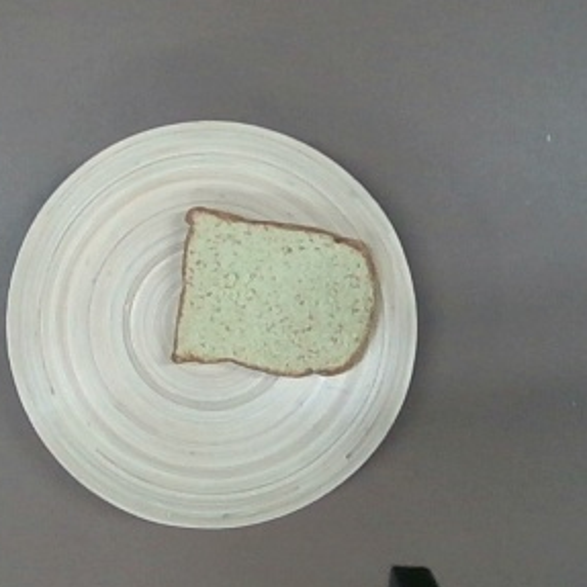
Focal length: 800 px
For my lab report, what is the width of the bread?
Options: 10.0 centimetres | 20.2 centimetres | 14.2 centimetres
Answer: 14.2 centimetres
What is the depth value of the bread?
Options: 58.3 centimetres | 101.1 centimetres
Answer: 58.3 centimetres
